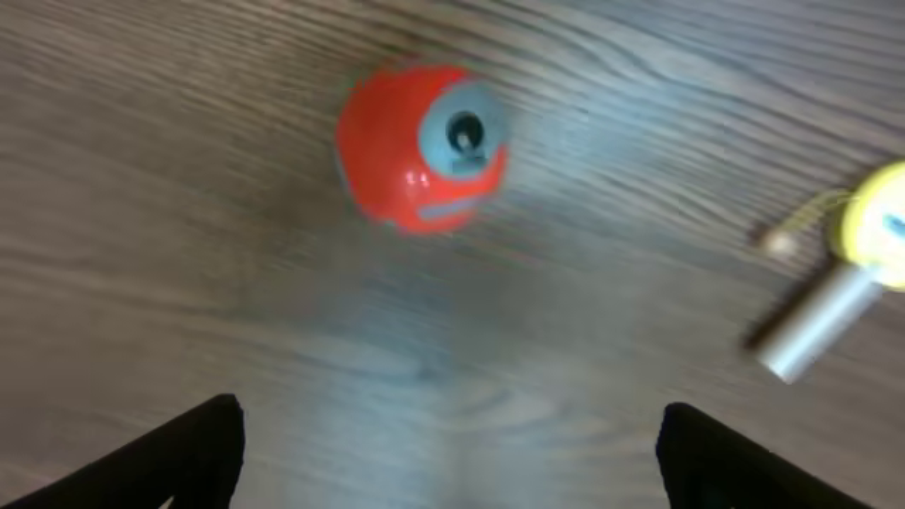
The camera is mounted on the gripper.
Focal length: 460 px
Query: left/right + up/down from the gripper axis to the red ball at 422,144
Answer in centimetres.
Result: Go 0.9cm to the left and 4.3cm up.
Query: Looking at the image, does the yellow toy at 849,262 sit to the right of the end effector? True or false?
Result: true
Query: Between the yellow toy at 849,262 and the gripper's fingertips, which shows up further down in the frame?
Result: The gripper's fingertips are further down in the frame.
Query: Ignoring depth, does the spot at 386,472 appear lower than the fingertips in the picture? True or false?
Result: True.
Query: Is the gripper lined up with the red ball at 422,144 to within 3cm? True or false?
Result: false
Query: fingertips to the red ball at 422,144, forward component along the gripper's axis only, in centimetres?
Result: About 6.0cm, forward only.
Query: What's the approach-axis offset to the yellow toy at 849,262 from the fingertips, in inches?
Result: 3.7in along the approach axis.
